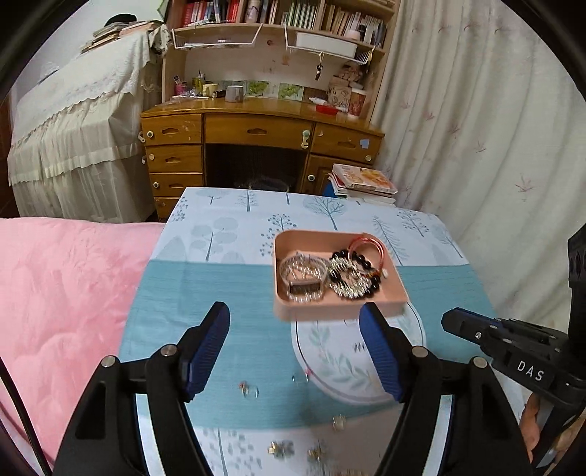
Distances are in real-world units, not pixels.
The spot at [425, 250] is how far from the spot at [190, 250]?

It's about 463 mm.

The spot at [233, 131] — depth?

It's roughly 898 mm from the lens.

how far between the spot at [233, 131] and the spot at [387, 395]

Close to 1057 mm.

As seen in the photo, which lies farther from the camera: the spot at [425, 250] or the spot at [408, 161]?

Looks like the spot at [408, 161].

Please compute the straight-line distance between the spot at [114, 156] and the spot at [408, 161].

About 1393 mm apart.

